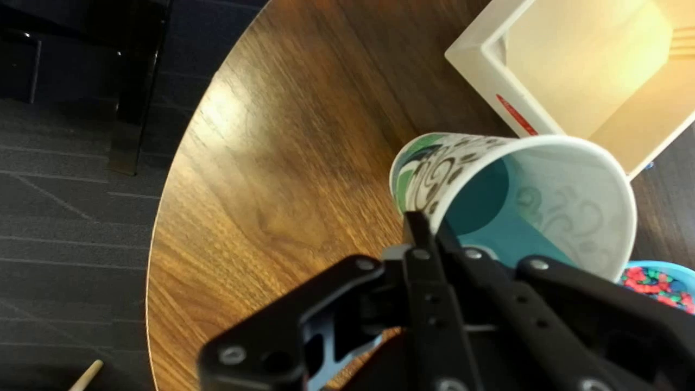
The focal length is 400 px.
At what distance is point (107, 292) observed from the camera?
1.23 meters

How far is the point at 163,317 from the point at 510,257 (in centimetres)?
26.1

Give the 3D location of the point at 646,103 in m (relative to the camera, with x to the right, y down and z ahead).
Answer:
(0.209, -0.066, 0.281)

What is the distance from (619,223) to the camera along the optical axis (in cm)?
16.5

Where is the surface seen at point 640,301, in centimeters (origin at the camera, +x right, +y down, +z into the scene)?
(7.4, 2.7, 10.2)

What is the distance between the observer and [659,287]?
33.3 centimetres

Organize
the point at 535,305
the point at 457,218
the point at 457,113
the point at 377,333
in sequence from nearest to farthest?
1. the point at 535,305
2. the point at 377,333
3. the point at 457,218
4. the point at 457,113

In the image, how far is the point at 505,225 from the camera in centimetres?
22.2

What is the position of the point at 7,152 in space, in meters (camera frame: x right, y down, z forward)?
(-0.917, -0.118, 1.066)

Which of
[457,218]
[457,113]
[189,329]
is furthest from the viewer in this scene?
[189,329]

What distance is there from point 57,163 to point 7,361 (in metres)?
0.69

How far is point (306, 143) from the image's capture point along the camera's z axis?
0.937 feet

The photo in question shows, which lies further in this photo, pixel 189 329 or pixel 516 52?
pixel 189 329

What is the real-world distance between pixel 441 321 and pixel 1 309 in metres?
1.57

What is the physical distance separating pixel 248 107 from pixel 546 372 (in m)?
0.24

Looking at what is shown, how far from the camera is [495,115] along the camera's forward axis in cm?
29.7

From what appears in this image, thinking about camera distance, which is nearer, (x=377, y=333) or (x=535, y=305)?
(x=535, y=305)

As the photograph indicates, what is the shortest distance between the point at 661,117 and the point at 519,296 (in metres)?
0.24

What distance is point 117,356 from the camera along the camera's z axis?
1305 millimetres

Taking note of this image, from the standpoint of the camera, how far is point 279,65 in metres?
0.27

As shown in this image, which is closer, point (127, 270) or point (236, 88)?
point (236, 88)

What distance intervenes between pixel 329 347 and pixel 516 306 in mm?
49

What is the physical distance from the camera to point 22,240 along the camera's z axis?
3.762ft
